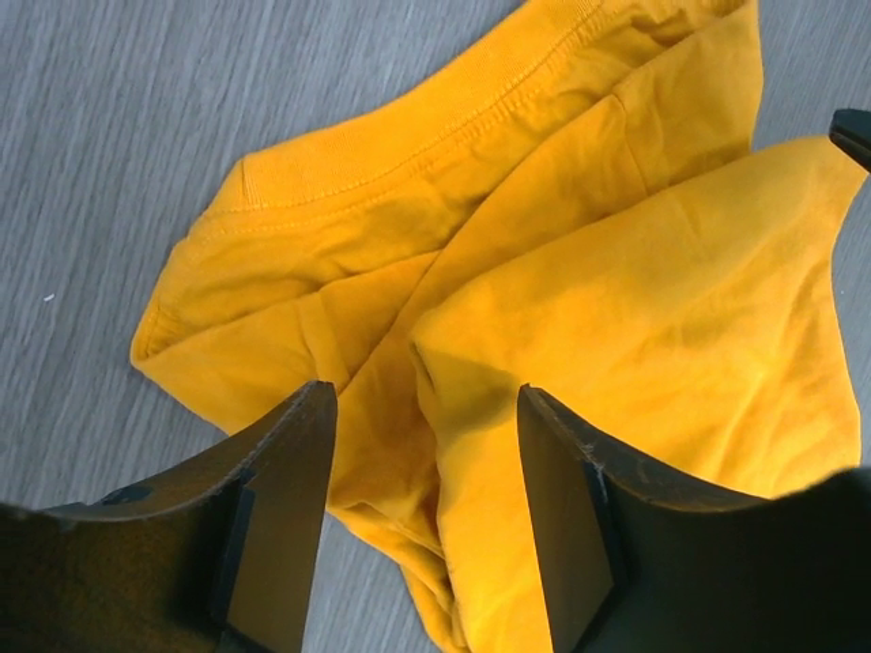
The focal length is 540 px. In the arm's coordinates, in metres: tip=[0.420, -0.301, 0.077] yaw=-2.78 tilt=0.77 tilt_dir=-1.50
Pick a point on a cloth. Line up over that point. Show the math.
Cloth: at (558, 218)
Spot straight below the gripper: (394, 364)
Offset right in the image ≈ 0.064 m
Offset up in the image ≈ 0.052 m
Image right, in the arm's axes = (cos(yaw), sin(yaw)) = (cos(-2.78), sin(-2.78)) = (-0.935, -0.354)
Image up, in the arm's axes = (-sin(yaw), cos(yaw)) = (0.354, -0.935)
Move = offset right * image right + offset up * image up = 0.064 * (-0.935, -0.354) + 0.052 * (0.354, -0.935) = (-0.041, -0.071) m
New position = tip + move = (0.420, -0.301) + (-0.041, -0.071) = (0.379, -0.372) m
Distance to move = sqrt((-0.041)^2 + (-0.071)^2) = 0.082 m
Already lined up (within 0.02 m)? 0.082 >= 0.02, so no
